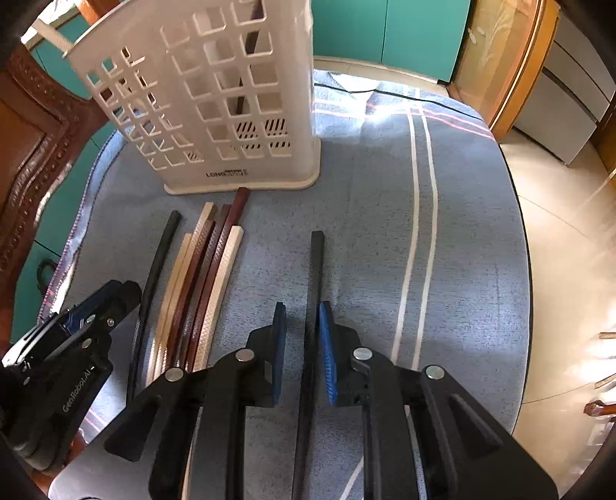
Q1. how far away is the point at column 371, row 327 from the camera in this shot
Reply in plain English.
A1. 12.4 centimeters, roughly.

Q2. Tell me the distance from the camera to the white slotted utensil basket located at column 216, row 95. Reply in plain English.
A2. Looks like 9.7 centimeters.

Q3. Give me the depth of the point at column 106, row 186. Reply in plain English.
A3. 17.3 centimeters.

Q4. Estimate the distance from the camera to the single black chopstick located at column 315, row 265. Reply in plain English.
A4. 14.0 centimeters, roughly.

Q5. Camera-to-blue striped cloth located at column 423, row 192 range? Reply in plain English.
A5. Looks like 14.8 centimeters.

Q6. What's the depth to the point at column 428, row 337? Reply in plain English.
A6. 11.6 centimeters or so.

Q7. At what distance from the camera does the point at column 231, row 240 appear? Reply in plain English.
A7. It's about 14.9 centimeters away.

